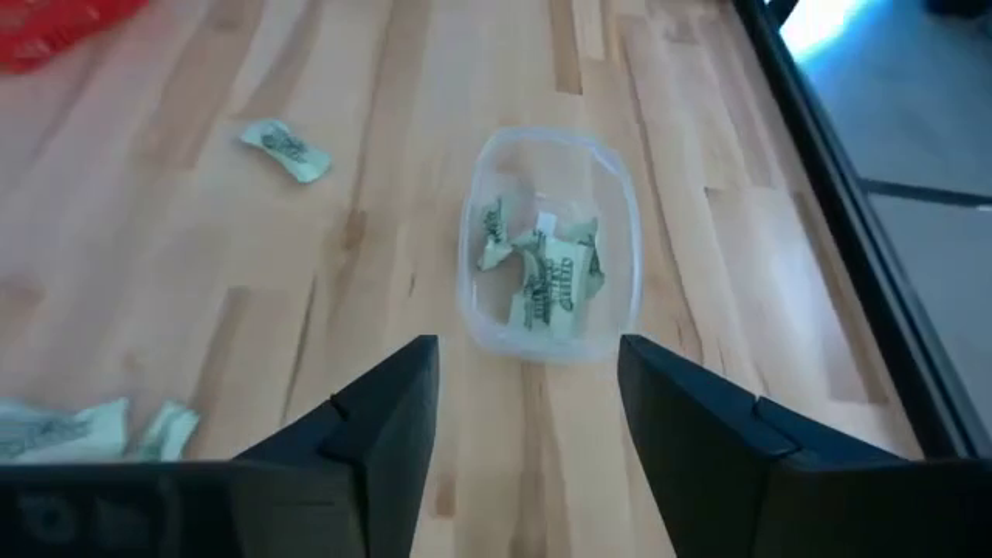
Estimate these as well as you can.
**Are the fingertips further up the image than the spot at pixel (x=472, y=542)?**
yes

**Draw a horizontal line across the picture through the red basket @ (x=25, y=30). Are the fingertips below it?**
yes

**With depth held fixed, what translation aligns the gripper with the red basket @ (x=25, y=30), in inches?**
12 inches left, 4 inches up

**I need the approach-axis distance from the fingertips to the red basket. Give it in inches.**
about 10 inches

